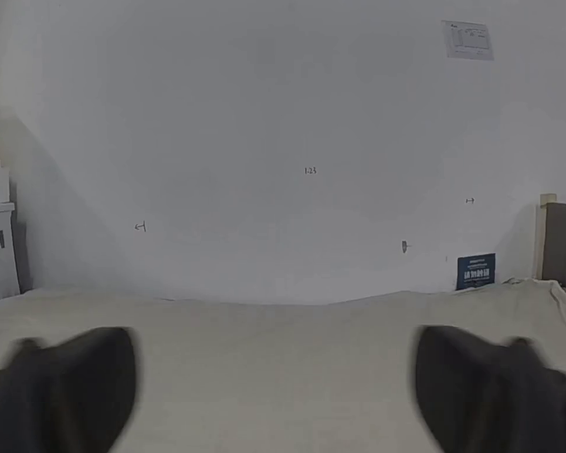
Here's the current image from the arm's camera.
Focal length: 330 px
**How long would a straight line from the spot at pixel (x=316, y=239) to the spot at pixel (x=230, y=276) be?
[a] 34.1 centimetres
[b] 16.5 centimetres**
[a] 34.1 centimetres

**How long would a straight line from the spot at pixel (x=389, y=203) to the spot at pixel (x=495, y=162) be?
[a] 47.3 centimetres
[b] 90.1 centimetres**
[a] 47.3 centimetres

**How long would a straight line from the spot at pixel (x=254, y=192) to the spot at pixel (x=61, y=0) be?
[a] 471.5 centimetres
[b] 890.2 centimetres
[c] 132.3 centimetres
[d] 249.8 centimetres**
[c] 132.3 centimetres

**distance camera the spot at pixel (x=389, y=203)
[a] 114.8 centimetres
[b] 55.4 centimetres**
[a] 114.8 centimetres

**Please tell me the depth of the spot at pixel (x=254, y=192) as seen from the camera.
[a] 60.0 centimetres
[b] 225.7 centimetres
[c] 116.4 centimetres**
[c] 116.4 centimetres

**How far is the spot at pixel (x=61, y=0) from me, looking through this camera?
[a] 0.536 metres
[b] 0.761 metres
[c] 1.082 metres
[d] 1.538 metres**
[c] 1.082 metres

